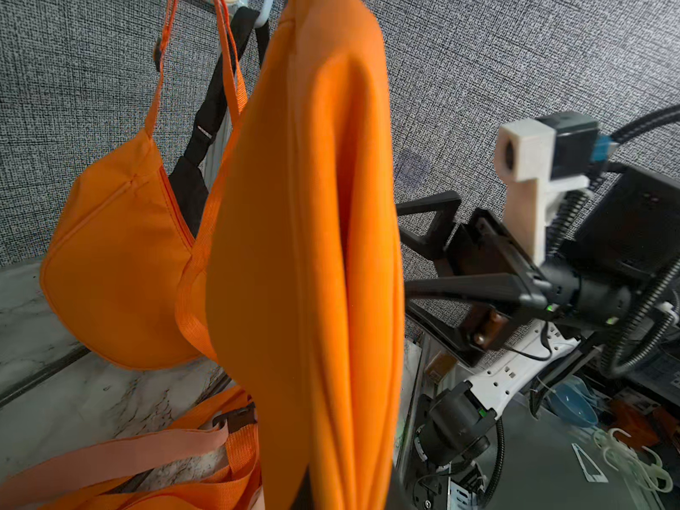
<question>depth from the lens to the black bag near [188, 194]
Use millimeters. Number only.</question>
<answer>356</answer>
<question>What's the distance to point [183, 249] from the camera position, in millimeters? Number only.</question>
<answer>346</answer>
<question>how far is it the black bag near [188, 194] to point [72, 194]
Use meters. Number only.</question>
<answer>0.108</answer>
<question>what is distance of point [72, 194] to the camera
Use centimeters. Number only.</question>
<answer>26.7</answer>
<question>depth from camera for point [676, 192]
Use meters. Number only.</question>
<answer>0.173</answer>
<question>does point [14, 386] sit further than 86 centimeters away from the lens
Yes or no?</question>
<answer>no</answer>
